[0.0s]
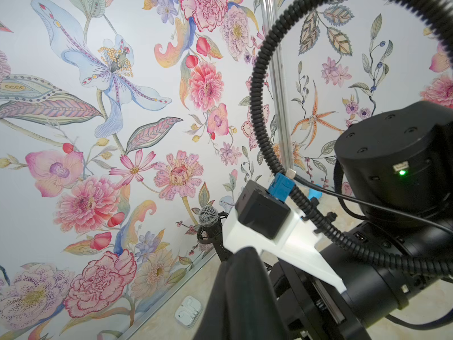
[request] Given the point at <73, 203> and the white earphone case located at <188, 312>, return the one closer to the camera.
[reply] the point at <73, 203>
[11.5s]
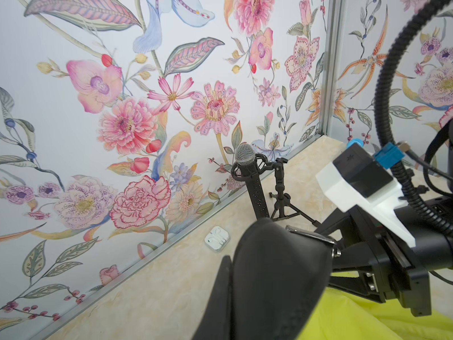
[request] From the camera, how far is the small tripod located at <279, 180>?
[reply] 436mm
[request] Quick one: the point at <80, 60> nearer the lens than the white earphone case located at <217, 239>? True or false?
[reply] true
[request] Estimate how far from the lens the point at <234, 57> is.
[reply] 485mm
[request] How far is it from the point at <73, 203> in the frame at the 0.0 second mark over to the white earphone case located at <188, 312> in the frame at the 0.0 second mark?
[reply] 365mm
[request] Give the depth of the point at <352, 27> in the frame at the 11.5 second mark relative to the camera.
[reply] 587mm
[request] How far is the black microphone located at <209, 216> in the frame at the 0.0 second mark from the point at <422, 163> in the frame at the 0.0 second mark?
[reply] 405mm
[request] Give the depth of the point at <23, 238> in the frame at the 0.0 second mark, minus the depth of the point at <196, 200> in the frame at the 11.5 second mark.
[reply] -229mm
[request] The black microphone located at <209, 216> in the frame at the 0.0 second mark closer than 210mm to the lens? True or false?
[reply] false
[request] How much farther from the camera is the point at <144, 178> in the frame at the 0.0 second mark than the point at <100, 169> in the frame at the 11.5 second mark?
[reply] 78mm
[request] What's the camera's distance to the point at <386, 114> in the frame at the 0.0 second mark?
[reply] 141mm
